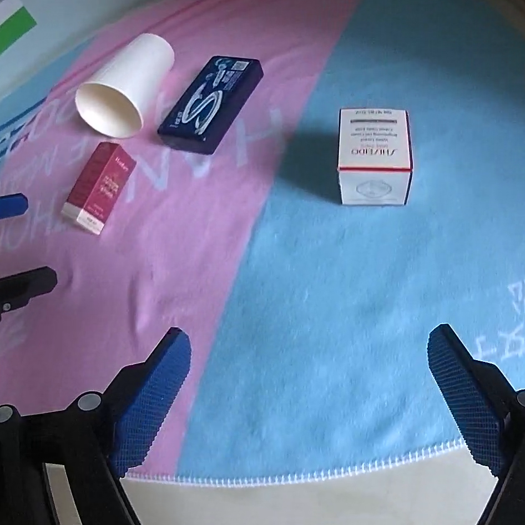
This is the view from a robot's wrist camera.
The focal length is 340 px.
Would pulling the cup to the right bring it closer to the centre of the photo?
Yes.
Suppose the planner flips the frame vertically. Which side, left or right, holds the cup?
Left.
